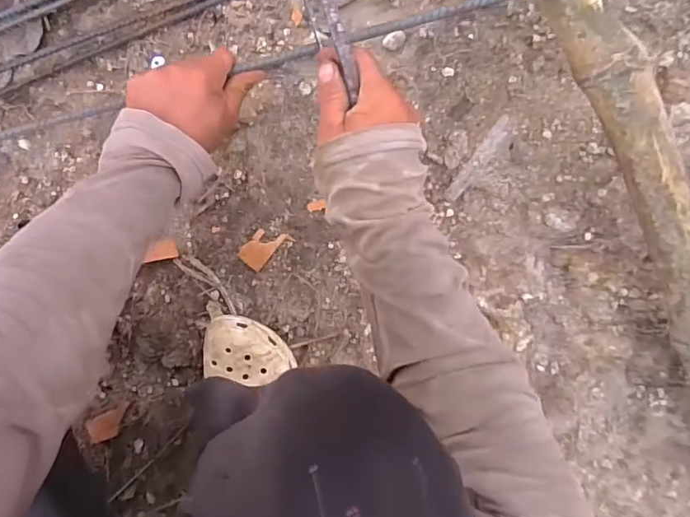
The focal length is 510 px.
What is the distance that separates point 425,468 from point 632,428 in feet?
1.82

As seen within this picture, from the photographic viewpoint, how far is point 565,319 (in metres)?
0.65

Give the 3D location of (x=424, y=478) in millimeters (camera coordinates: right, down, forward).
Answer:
(31, 93, 244)

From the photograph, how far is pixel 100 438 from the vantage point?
64.9cm

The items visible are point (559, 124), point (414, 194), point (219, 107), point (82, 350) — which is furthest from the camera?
point (559, 124)

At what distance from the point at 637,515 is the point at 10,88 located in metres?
0.92

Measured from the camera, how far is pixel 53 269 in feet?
1.02

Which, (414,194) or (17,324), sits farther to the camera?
(414,194)

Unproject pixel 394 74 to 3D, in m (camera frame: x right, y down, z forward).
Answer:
(0.052, -0.210, 0.565)

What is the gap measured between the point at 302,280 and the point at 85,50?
0.37m

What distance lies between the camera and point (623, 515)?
2.370 ft

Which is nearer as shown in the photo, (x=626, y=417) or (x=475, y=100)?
(x=475, y=100)

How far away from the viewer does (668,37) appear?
0.61 m

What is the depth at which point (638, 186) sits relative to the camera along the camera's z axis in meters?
0.52

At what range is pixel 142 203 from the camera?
14.59 inches

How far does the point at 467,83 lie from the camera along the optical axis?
22.83 inches

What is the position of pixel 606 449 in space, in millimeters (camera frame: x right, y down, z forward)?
(304, 222, 708)

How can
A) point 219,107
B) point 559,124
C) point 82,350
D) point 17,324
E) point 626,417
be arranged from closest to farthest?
1. point 17,324
2. point 82,350
3. point 219,107
4. point 559,124
5. point 626,417

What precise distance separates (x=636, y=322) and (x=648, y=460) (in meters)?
0.18

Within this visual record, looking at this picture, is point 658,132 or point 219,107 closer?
point 219,107

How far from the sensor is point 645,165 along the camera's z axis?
50.0cm

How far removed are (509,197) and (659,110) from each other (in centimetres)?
17.8

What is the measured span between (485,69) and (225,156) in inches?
12.20
